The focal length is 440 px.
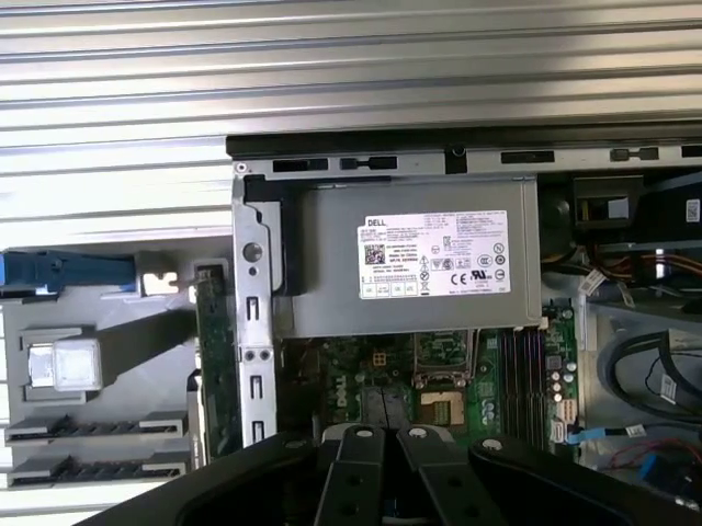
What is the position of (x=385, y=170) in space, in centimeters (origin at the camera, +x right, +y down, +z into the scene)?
(1.7, -4.8, 21.2)

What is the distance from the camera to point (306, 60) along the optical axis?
0.375 m

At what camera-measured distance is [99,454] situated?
370 millimetres

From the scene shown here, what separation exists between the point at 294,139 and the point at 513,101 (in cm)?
24.7

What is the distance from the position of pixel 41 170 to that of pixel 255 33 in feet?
0.732

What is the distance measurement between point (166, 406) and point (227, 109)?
26.3 cm

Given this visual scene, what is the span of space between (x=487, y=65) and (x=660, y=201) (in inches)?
7.43

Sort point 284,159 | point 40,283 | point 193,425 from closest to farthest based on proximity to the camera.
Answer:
point 284,159
point 40,283
point 193,425

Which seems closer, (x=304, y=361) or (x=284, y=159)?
(x=284, y=159)

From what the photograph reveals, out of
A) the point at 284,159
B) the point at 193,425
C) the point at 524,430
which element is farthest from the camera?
the point at 524,430

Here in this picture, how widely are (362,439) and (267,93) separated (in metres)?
0.338

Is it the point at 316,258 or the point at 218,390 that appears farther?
the point at 218,390

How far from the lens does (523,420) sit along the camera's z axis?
1.195ft

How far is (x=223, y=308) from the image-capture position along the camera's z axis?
33.8 cm

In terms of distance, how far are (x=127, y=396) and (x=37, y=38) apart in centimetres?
32.1

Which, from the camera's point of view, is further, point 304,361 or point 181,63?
point 181,63

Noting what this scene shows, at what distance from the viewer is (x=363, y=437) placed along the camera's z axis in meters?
0.114

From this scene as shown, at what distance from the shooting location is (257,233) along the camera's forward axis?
0.207 m

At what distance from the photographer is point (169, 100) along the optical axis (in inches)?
14.82

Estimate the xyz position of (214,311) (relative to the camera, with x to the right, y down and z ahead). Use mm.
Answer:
(-101, 33, 319)

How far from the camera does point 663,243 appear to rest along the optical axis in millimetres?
263

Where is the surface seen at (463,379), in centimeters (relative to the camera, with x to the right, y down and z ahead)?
(9.4, 9.5, 36.5)

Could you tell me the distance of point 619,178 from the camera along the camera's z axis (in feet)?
0.733
